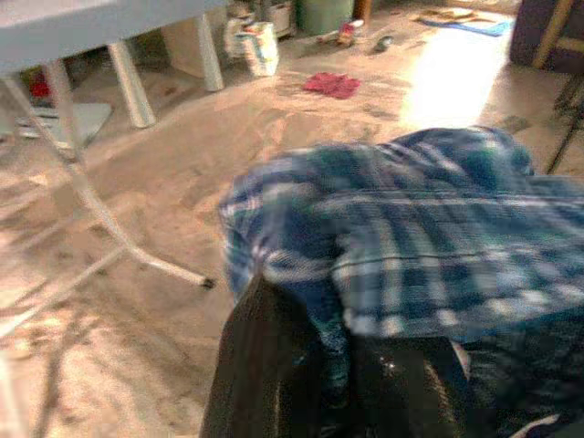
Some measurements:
Q: I'd like the distance from the camera to point [162, 378]. I need it in meters.
A: 0.826 meters
Q: Please tell me the depth of point [72, 367] as seen from the camera. I need it in meters.
A: 0.847 meters
Q: What is the distance between point [455, 241] and point [162, 378], measured point to point, in meters?
A: 0.900 meters
Q: Let me know the depth of point [339, 288]. I need it in meters.
A: 0.063 meters
Q: Which is further into the scene, point [11, 280] or point [455, 241]?
A: point [11, 280]
Q: How far off is point [72, 367] from point [11, 280], in meters?
A: 0.354 meters
